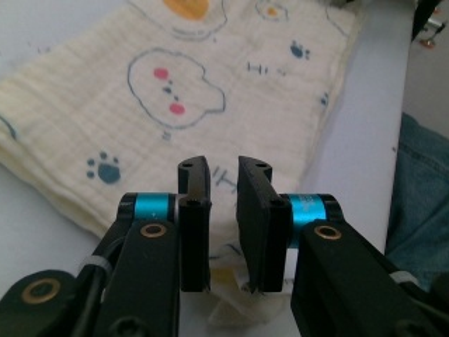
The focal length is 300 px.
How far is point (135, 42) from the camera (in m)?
0.185
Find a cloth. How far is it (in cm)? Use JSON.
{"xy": [199, 77], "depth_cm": 18.9}
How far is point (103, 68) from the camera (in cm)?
16.6
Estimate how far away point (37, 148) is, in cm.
12.5
